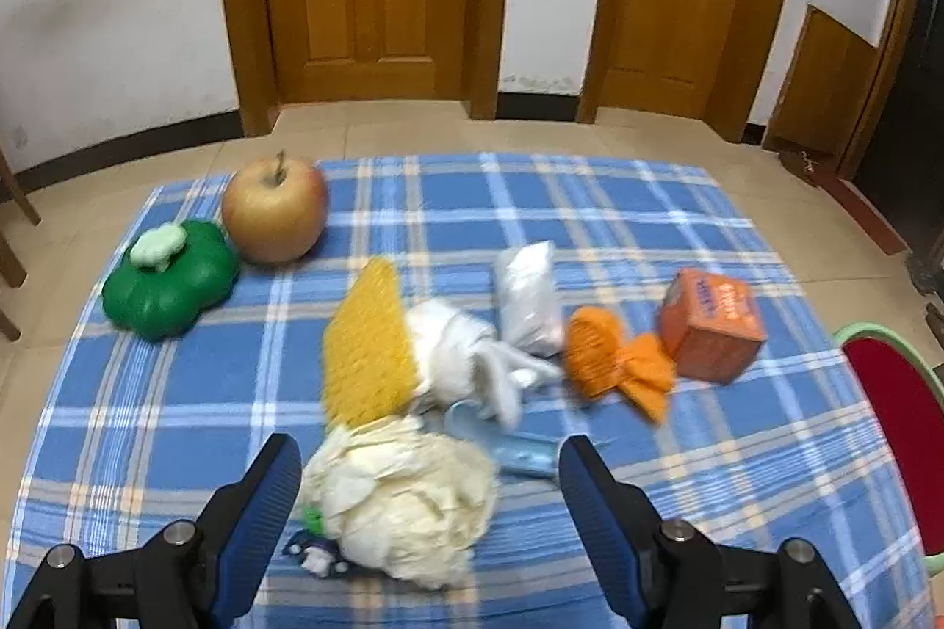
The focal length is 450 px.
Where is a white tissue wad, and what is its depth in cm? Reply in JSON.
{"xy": [527, 307], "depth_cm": 22.1}
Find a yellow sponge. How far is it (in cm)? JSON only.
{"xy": [368, 363], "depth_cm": 18.5}
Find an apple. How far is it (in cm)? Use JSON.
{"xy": [275, 204], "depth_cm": 24.2}
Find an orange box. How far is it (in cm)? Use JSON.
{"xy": [711, 326], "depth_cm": 19.5}
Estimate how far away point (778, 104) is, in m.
1.61
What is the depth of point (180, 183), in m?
0.35
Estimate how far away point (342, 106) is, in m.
1.72
